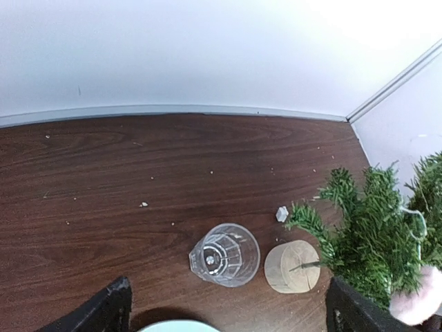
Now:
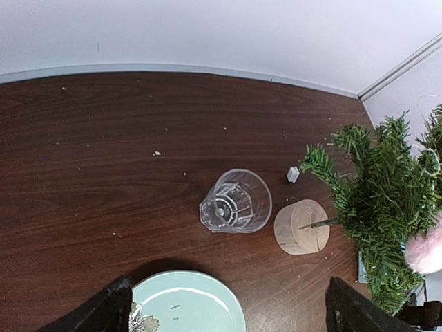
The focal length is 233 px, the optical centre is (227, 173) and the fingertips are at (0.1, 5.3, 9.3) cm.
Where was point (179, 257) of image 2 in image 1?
[172, 306]
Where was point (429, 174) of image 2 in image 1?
[416, 238]
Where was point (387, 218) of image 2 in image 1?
[374, 266]
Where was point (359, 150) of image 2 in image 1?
[346, 202]
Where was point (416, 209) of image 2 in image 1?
[400, 271]
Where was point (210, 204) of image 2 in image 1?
[199, 253]
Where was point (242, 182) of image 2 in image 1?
[230, 234]
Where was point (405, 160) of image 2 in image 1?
[392, 221]
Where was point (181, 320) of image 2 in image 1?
out of view
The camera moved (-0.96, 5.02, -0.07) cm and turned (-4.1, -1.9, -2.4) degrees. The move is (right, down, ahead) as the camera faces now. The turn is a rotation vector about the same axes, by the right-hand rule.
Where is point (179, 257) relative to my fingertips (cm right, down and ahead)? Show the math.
In image 1: (172, 306)
Lens distortion: too large to triangulate
Estimated depth: about 32.0 cm
Right of the camera: about -6.9 cm
Down from the camera: about 12.3 cm
Offset = (right, down, depth) - fingertips = (-6.9, 12.3, 32.0) - (0.1, 5.3, 9.3) = (-7.0, 7.0, 22.7) cm
Would closing now pinch that exact spot? no
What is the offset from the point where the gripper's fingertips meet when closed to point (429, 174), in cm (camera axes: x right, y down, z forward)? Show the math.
In image 1: (416, 238)
Lens distortion: too large to triangulate
Estimated depth: about 14.7 cm
Right of the camera: about 17.4 cm
Down from the camera: about 0.1 cm
Offset = (right, down, depth) - fingertips = (17.4, 0.1, 14.7) - (0.1, 5.3, 9.3) = (17.3, -5.2, 5.4) cm
Would closing now pinch that exact spot? no
